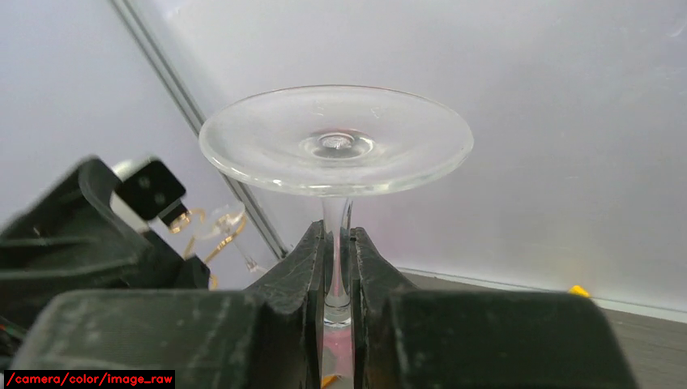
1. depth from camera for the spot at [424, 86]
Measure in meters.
approx. 0.475 m
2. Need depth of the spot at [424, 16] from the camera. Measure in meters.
approx. 0.420 m
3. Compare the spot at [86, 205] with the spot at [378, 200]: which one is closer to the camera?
the spot at [86, 205]
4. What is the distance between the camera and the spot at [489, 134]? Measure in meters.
approx. 0.468 m
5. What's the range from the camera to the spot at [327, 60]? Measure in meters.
approx. 0.528 m
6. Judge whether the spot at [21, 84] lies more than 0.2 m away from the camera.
yes
